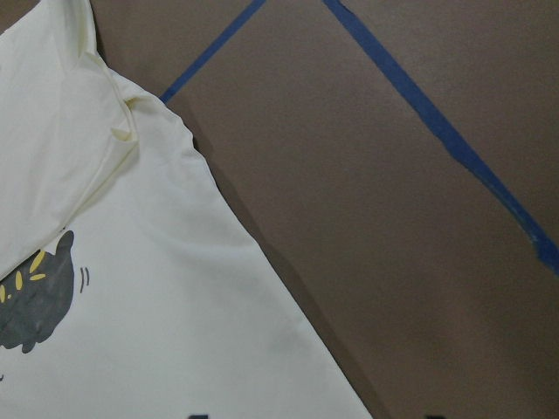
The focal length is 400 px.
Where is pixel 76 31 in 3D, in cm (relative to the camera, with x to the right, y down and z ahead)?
(-20.1, -17.3, 39.6)

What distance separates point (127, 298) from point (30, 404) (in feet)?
0.485

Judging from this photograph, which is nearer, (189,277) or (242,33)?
(189,277)

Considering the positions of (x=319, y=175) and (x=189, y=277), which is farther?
(x=189, y=277)

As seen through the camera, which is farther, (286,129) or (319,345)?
(286,129)

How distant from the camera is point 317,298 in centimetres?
24.0

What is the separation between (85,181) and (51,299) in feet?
0.368

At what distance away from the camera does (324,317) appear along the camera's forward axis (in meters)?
0.236

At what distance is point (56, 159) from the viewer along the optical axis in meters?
0.396

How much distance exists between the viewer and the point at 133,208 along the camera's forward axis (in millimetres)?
332

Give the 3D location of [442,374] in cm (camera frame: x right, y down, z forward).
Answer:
(8.0, 8.2, 20.0)

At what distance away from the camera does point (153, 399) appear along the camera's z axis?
28.2 cm

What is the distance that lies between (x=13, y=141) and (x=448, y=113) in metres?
0.458

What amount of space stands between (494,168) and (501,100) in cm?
3.7

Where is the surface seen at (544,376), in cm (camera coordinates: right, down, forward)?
(11.8, 7.5, 17.9)

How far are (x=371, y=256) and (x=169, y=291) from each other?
0.496 ft

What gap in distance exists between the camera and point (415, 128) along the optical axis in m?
0.229

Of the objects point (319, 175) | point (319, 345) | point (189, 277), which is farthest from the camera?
point (189, 277)

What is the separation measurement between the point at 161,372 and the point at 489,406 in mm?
207

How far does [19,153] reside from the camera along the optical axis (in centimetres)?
44.1

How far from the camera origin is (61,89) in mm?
390

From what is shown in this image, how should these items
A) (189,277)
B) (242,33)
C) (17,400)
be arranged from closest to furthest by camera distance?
(189,277)
(242,33)
(17,400)

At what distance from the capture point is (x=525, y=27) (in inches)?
8.28
